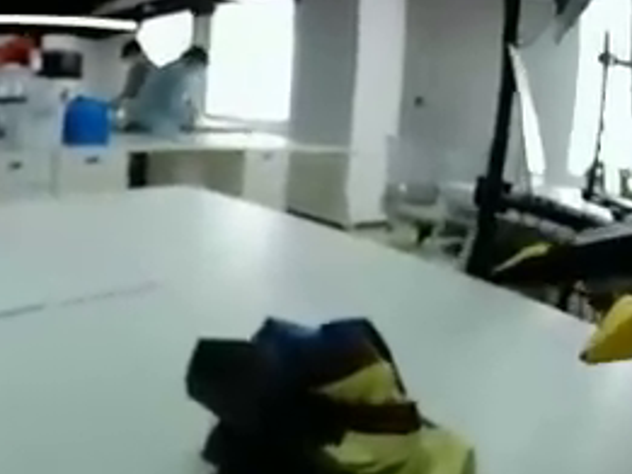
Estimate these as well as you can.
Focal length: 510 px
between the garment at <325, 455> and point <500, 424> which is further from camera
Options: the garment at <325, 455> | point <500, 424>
point <500, 424>
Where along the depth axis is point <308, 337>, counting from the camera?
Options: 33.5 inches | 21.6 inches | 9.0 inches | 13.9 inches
13.9 inches
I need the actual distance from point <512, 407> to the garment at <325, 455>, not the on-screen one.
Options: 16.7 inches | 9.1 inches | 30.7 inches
9.1 inches
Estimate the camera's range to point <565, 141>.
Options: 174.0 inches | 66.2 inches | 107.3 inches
174.0 inches
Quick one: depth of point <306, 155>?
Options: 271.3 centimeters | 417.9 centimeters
417.9 centimeters
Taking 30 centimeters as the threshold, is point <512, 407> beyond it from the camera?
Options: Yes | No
Yes
